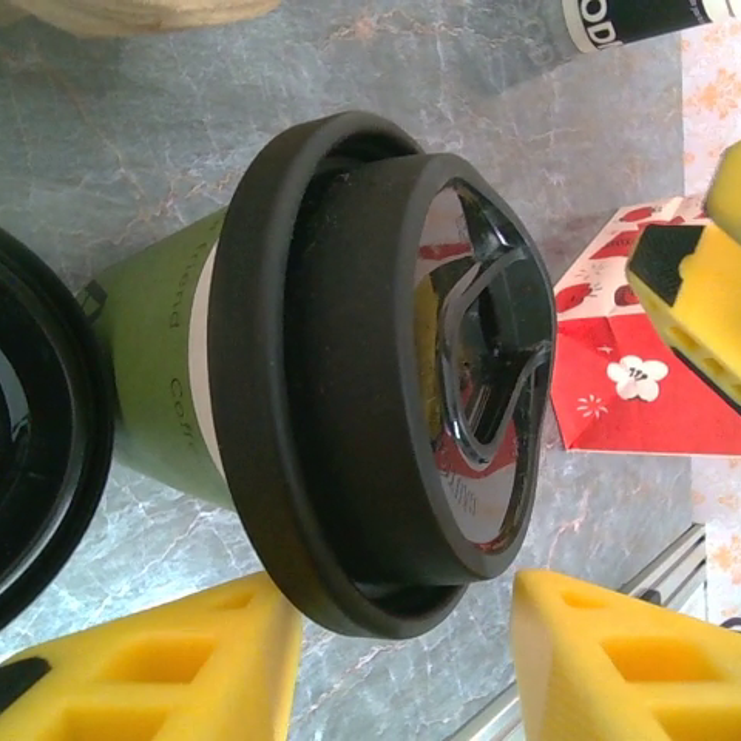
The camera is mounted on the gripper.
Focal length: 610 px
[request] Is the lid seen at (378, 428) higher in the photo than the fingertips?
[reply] yes
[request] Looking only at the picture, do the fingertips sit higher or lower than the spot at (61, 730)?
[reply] higher
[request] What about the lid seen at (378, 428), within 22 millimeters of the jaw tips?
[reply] no
